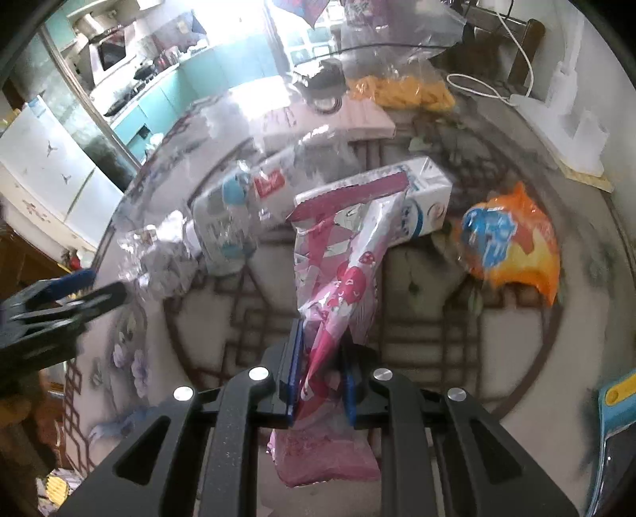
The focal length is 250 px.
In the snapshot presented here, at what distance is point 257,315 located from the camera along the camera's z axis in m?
0.192

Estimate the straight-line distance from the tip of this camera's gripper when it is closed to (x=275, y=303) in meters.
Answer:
0.073

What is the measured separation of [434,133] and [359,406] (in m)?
0.311

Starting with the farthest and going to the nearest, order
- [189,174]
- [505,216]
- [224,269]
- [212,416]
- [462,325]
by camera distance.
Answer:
[189,174], [224,269], [462,325], [505,216], [212,416]

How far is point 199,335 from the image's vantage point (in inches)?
7.62

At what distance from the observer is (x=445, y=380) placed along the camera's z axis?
0.464ft

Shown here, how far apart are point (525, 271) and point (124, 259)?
0.436 m

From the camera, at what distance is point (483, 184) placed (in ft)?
0.666

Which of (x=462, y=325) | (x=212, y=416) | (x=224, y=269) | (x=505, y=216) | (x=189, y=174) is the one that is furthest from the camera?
(x=189, y=174)

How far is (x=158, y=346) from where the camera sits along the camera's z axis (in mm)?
197

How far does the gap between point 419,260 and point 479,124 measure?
25.8 cm

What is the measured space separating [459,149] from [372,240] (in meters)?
0.225

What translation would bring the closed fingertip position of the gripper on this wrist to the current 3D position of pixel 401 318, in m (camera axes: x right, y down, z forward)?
(0.059, 0.000, 0.039)

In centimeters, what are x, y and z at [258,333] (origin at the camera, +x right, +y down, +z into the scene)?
(-4.7, 5.1, 18.4)

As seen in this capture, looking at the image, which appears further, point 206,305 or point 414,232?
point 206,305

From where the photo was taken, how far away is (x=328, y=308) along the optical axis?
107 millimetres

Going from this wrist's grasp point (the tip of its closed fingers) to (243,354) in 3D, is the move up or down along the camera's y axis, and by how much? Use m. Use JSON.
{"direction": "down", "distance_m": 0.032}

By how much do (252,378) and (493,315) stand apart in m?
0.175

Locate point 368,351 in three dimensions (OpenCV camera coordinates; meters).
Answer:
(0.020, 0.034, 0.095)

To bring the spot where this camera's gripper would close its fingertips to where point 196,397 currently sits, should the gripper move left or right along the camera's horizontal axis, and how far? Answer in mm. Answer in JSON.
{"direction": "left", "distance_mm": 41}

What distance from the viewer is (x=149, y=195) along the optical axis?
319 millimetres

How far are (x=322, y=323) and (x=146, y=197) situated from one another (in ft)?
1.256

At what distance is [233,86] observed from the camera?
192.9cm

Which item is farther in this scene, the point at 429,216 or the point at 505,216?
the point at 429,216

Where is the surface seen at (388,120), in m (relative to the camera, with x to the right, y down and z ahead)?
(0.082, -0.172, 0.239)

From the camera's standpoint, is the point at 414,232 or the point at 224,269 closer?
the point at 414,232

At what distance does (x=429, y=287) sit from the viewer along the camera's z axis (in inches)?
6.80
